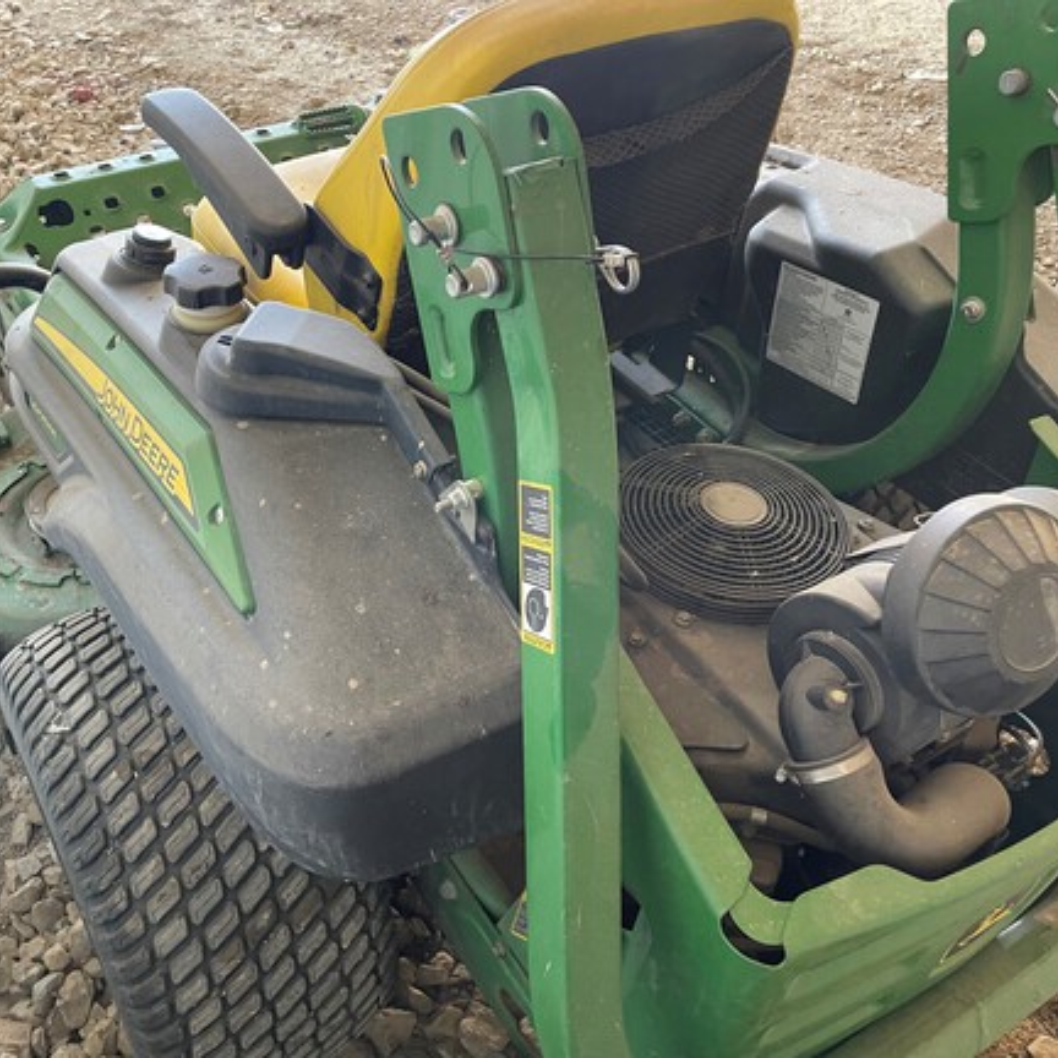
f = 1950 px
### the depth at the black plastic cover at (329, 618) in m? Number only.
2.17

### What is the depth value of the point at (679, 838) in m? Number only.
2.04

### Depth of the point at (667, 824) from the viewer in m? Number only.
2.04

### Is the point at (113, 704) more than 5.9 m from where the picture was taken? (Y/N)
N

